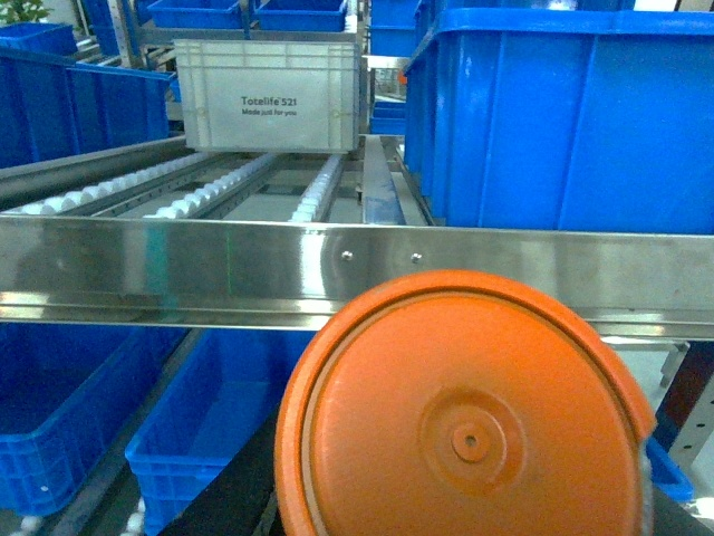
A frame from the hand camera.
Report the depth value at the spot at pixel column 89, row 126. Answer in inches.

34.5 inches.

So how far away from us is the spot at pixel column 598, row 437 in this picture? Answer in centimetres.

Roughly 6.7 centimetres.

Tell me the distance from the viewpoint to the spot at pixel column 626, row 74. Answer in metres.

Close to 0.325 metres.

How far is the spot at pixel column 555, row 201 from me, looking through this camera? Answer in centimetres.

Estimated at 36.6 centimetres.

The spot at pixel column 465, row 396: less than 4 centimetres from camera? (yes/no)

no

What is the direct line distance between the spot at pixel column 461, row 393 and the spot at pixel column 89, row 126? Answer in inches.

Best guess: 40.5 inches.

